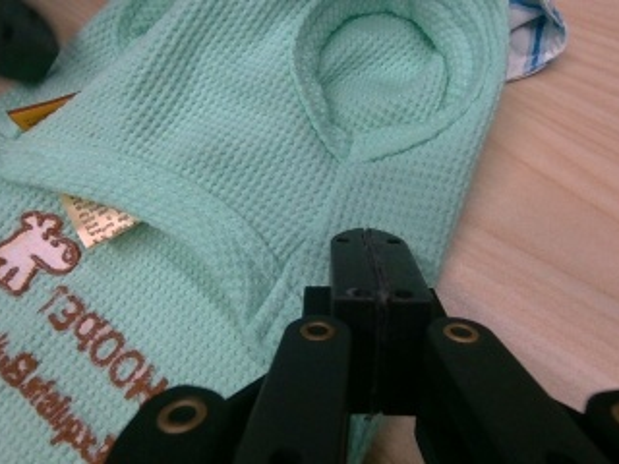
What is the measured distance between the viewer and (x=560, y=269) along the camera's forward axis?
0.370 ft

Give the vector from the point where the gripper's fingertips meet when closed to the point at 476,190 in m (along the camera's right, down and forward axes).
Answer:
(0.037, -0.019, 0.009)

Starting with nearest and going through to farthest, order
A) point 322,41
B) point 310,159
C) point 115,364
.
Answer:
point 115,364 < point 310,159 < point 322,41

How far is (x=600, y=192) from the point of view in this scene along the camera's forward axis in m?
0.12

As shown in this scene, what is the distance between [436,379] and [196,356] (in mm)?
52

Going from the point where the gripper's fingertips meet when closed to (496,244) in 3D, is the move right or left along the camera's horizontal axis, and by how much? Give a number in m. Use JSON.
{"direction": "right", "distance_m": 0.041}

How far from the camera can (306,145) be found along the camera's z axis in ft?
0.38

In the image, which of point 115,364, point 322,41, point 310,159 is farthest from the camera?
point 322,41

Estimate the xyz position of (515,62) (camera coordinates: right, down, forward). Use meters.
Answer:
(0.073, -0.060, 0.145)

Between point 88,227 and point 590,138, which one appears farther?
point 590,138

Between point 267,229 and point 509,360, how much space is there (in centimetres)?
6.0

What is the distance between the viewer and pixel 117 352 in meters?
0.09

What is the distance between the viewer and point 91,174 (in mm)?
107

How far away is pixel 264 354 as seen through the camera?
89 mm

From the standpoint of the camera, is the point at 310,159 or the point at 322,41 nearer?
the point at 310,159

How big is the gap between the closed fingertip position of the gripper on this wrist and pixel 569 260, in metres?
0.06

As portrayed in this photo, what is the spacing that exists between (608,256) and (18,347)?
5.91 inches

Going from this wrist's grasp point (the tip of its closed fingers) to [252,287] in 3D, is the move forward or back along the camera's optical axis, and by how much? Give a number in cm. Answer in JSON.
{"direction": "back", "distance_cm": 1.9}

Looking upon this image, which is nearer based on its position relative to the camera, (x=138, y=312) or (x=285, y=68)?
(x=138, y=312)

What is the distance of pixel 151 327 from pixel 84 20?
0.15 metres

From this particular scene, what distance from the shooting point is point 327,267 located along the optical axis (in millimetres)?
95

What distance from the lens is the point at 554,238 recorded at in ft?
0.38

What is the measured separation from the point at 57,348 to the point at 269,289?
0.161 feet

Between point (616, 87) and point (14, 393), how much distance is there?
0.20 m

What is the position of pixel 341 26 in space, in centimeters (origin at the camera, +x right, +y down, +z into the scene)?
(1.1, -7.0, 14.1)

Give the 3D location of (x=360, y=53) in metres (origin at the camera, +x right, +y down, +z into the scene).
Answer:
(0.017, -0.058, 0.135)

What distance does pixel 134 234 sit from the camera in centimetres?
10.4
